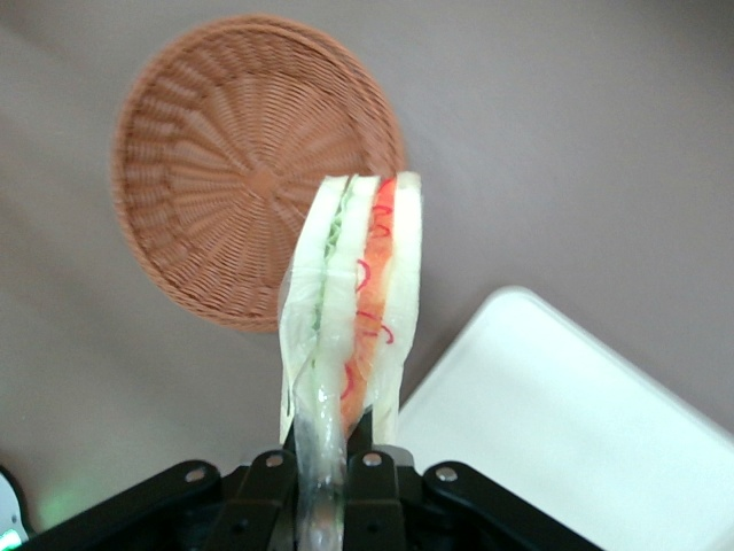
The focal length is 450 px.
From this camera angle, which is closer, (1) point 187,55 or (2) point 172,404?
(1) point 187,55

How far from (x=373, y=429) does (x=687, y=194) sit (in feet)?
1.455

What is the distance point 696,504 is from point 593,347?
0.210 metres

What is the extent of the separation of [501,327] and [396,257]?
0.329 meters

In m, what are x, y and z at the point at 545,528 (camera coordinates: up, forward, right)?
(-0.050, 0.090, 0.036)

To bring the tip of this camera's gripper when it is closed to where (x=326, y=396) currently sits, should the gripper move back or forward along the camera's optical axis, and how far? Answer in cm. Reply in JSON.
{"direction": "back", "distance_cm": 2.6}

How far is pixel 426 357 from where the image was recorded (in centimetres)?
48.9

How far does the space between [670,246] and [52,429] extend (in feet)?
2.438

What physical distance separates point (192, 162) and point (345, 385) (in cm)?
40.9

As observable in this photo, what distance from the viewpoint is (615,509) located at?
49.0cm

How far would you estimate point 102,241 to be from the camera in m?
0.508

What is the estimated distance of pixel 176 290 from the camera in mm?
451

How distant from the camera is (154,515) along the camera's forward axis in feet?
0.312

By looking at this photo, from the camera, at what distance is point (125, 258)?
508mm

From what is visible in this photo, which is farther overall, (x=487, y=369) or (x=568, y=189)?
(x=487, y=369)

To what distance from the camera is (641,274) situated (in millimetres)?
449

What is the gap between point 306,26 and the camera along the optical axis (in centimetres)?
39.0

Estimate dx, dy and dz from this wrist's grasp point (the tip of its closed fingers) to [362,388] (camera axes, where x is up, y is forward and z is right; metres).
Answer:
(0.018, -0.020, 0.010)

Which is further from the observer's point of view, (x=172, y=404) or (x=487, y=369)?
(x=172, y=404)

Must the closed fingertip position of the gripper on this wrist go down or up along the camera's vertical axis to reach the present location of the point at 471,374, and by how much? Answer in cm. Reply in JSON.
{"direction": "down", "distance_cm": 4.9}

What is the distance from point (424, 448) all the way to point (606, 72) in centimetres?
42.8

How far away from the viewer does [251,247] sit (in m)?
0.477

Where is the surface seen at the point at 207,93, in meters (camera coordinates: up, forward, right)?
(0.193, 0.455, -0.168)

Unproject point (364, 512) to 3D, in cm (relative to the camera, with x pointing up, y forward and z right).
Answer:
(-4.7, 9.0, -0.1)

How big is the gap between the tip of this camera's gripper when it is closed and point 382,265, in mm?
61
